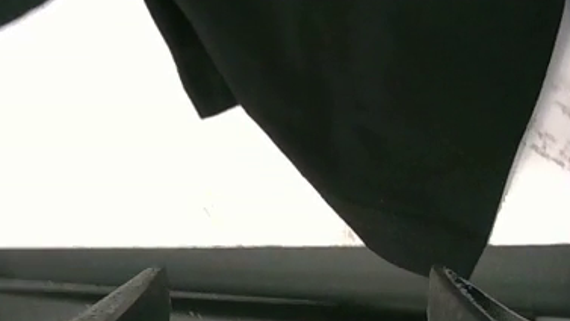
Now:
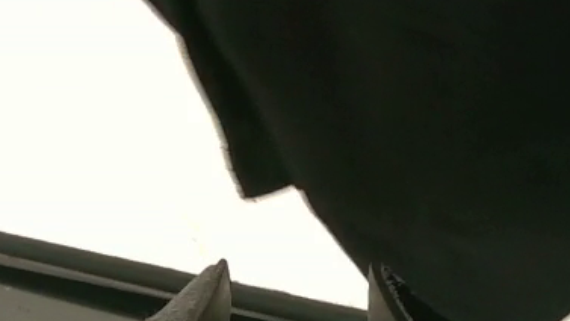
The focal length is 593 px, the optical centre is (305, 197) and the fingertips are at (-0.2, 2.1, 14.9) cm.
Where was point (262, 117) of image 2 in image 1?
[200, 40]
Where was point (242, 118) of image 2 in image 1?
[186, 44]
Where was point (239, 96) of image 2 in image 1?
[183, 27]
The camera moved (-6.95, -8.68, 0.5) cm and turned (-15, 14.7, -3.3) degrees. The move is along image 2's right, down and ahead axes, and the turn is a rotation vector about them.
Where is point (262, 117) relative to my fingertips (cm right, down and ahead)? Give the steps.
In image 1: (200, 40)
Lens distortion: small
Without the rotation = (200, 40) rotated by (15, -14.7, 3.3) degrees = (23, -180)
Parallax in y = -180 - 117 = -297 px
Pixels from centre = -180 - 197 = -377 px
Depth = (focal length * move down - pixels from centre * move ahead) / parallax = (593 * (-8.68) - (-377) * 0.5) / (-297) = (-5147.24 - (-188.5)) / (-297) = -4958.74 / (-297) = 16.7 cm
Right of the camera = (x - centre x) * depth / focal length = (262 - 305) * 16.7 / 593 = -1.2 cm
Down from the camera = (y - centre y) * depth / focal length = (117 - 197) * 16.7 / 593 = -2.3 cm
Offset = (right, down, depth) - fingertips = (-1.2, -2.3, 16.7) - (-0.2, 2.1, 14.9) = (-1.0, -4.4, 1.8) cm
Between the fingers? no
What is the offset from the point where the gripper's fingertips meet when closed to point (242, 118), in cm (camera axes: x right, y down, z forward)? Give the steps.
In image 1: (186, 44)
Lens distortion: small
Without the rotation = (186, 44) rotated by (15, -14.7, 3.3) degrees = (5, -178)
Parallax in y = -178 - 118 = -296 px
Pixels from centre = -178 - 197 = -375 px
Depth = (focal length * move down - pixels from centre * move ahead) / parallax = (593 * (-8.68) - (-375) * 0.5) / (-296) = (-5147.24 - (-187.5)) / (-296) = -4959.74 / (-296) = 16.8 cm
Right of the camera = (x - centre x) * depth / focal length = (242 - 305) * 16.8 / 593 = -1.8 cm
Down from the camera = (y - centre y) * depth / focal length = (118 - 197) * 16.8 / 593 = -2.2 cm
Offset = (right, down, depth) - fingertips = (-1.8, -2.2, 16.8) - (-0.2, 2.1, 14.9) = (-1.6, -4.3, 1.9) cm
Between the fingers? no
